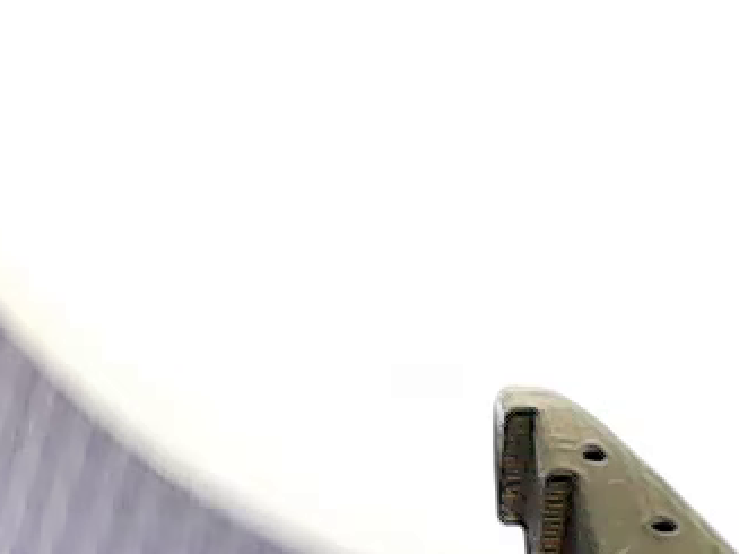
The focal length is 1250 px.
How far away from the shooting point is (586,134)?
195 mm

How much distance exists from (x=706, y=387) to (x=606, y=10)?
0.217 ft

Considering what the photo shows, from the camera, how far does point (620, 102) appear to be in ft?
0.627

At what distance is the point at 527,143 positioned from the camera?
200mm

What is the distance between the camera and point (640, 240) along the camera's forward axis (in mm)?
199

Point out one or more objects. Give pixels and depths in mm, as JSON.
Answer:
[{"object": "plate", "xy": [473, 96], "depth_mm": 200}]

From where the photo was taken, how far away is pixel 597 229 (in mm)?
201

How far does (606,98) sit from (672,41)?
0.57 inches

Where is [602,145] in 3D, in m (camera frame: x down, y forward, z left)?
(-0.021, 0.195, -0.037)

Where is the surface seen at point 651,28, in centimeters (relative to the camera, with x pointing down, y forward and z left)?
(-3.8, 18.4, -4.4)

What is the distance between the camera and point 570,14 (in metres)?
0.189

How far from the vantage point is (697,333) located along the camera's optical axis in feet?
0.660

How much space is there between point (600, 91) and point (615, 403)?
55 millimetres

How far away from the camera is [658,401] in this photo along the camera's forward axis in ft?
0.683
